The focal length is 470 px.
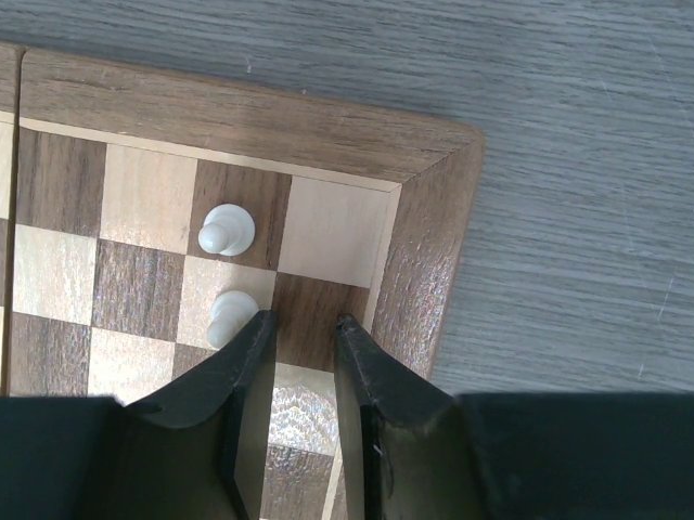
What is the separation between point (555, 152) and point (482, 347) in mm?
74

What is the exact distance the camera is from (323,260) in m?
0.15

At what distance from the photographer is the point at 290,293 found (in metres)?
0.15

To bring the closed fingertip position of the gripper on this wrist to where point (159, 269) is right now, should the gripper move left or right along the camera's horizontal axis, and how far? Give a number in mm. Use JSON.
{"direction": "left", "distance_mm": 46}

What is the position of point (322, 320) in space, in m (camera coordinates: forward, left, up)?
(0.152, 0.008, -0.019)

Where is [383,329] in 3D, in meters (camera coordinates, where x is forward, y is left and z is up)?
(0.152, -0.011, -0.023)

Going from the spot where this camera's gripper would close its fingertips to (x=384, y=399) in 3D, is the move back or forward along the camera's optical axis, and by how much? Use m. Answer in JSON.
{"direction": "back", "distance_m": 0.070}

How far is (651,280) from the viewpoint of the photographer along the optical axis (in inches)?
6.85

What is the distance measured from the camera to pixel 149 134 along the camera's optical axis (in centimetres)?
14.0

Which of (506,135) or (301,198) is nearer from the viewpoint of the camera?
(301,198)

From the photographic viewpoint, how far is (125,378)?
15.5 centimetres

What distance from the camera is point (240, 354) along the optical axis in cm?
10.1

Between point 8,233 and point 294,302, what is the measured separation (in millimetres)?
97

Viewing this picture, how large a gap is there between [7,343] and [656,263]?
23.0cm

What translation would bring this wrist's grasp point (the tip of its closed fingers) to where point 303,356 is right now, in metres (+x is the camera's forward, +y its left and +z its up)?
(0.006, 0.000, -0.012)

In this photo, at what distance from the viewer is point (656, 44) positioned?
0.522 ft

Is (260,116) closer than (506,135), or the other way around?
(260,116)

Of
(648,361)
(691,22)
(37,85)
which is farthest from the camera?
(648,361)

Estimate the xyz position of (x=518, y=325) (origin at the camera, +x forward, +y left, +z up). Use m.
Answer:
(0.178, -0.063, -0.024)

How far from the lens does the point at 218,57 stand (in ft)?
0.53

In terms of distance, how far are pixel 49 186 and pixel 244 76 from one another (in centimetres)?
7.4

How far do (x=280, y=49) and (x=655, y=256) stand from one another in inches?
5.89

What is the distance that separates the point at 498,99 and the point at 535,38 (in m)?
0.02

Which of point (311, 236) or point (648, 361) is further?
point (648, 361)

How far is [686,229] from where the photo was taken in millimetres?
170

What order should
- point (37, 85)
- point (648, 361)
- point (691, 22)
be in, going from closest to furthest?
point (37, 85) → point (691, 22) → point (648, 361)

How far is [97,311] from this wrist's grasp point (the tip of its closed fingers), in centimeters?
6.9
